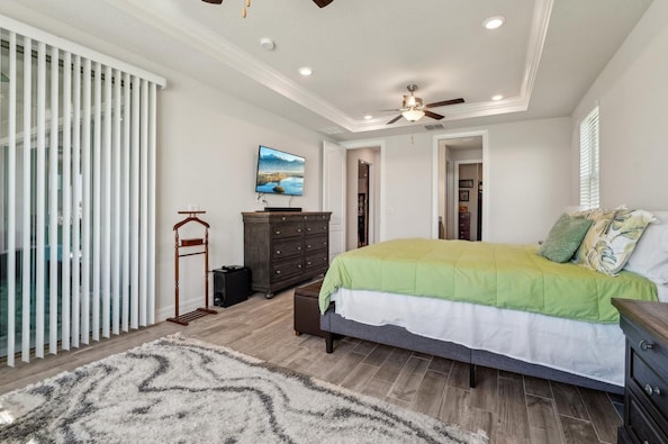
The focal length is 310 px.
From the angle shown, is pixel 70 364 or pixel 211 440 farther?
pixel 70 364

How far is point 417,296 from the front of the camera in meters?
2.10

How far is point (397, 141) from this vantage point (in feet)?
19.2

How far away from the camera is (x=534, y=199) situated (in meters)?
4.78

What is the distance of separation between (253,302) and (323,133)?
337 cm

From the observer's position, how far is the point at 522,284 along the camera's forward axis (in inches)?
71.5

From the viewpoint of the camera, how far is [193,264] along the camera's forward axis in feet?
11.7

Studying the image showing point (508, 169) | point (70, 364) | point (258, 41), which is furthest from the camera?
point (508, 169)

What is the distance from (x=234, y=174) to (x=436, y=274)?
9.63 feet

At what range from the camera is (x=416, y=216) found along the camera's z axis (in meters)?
5.67

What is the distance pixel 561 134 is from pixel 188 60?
5068mm

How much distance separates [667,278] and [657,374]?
0.90 meters

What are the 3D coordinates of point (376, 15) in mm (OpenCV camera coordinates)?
(345, -1694, 2530)

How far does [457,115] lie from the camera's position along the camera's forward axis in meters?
4.71

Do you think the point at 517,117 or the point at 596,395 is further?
the point at 517,117

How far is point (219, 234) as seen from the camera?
151 inches

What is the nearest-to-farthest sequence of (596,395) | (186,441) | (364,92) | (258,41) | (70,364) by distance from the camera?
(186,441) → (596,395) → (70,364) → (258,41) → (364,92)

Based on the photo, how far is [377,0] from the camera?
236 cm

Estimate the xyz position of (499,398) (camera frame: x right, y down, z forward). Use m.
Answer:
(0.99, 1.06, 1.86)

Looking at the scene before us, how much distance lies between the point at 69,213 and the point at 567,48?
4.36 meters

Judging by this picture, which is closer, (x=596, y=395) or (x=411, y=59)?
(x=596, y=395)

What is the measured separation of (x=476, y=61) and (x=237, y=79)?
257 centimetres

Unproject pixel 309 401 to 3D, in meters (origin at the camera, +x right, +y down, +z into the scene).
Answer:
(-0.14, 1.02, 1.77)
